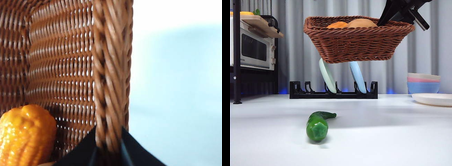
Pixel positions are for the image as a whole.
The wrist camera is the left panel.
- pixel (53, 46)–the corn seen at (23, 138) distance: 0.100 m.
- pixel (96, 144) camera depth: 0.100 m.
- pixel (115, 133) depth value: 0.104 m.
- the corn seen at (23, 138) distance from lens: 0.168 m.
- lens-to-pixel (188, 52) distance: 0.376 m.
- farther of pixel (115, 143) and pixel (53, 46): Pixel (53, 46).
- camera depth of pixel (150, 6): 0.481 m.
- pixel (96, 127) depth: 0.105 m.
